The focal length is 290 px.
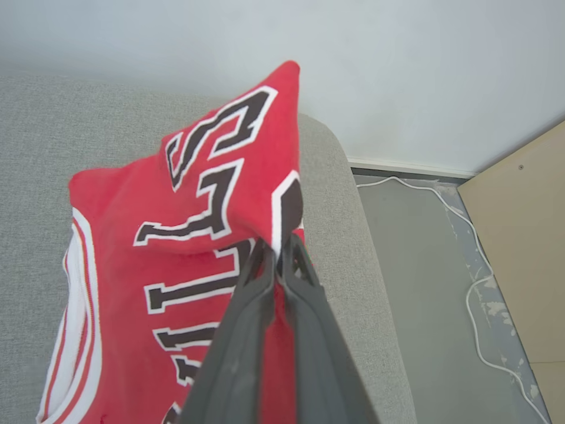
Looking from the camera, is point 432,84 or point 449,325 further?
point 449,325

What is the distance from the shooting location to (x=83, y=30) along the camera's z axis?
0.394m

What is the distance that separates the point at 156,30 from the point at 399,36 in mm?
377

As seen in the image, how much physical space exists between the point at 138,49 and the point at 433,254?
2.662 ft

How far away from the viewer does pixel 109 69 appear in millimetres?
450

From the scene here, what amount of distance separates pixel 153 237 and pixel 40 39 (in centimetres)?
45.4

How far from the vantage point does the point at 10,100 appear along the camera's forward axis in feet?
0.946

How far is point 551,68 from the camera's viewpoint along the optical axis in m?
0.557

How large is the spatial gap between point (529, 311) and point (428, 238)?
331 mm

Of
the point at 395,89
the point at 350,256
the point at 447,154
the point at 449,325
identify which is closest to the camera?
the point at 350,256

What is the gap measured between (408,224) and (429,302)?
0.699ft

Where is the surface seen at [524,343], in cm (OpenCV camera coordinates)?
(66.7, 36.1, 76.2)

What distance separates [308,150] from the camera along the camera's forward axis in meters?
0.400

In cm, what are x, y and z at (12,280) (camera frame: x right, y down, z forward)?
(-20.3, 5.1, 21.5)

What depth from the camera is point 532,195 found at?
747 millimetres

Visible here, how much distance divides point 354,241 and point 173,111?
271mm

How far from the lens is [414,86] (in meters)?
0.562

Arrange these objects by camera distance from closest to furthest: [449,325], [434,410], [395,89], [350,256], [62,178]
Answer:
[62,178]
[350,256]
[395,89]
[434,410]
[449,325]

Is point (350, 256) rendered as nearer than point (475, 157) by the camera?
Yes

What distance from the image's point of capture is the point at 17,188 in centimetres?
24.5

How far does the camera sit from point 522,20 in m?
0.458

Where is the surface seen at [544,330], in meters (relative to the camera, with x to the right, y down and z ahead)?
(0.686, 0.312, 0.720)
